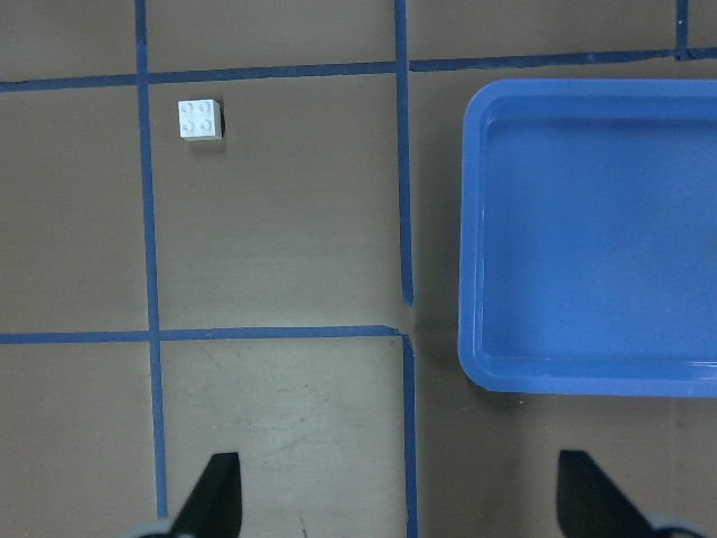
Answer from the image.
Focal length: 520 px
Question: Is the tray at (x=594, y=235) higher or lower than the gripper's aim point in the wrist camera, and by what distance? Tell me briefly.
Answer: 5.6 cm up relative to the gripper axis.

Question: how should u move the fingers to reach the block at (x=199, y=119) (side, height, depth)
Answer in a sentence.
Answer: Go 15.8 cm to the left, 16.1 cm up and 32.4 cm forward.

Question: Determine the left-right offset of the tray at (x=594, y=235) from the fingertips. Answer in a sentence.
Answer: My estimate is 19.6 cm to the right.

Question: How far in front of the tool tip does the tray at (x=594, y=235) sit along the tool axis, ignoring sideways offset? Tell me briefly.
Answer: 31.1 cm or so.

